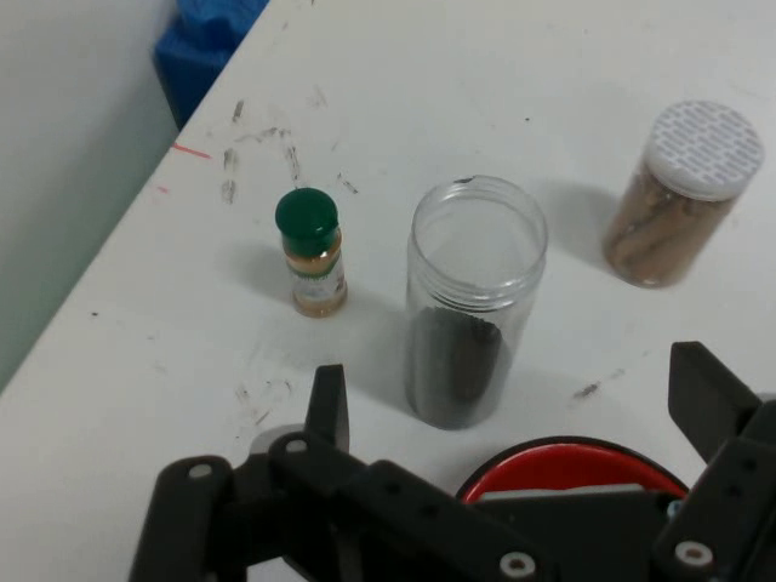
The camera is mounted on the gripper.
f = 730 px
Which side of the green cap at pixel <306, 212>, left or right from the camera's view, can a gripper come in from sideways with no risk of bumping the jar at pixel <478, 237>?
Left.
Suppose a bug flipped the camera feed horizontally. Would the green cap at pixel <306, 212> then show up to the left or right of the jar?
Right.
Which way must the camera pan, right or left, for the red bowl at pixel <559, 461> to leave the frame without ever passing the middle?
Left.
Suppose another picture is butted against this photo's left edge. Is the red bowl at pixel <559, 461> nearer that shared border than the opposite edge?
No.
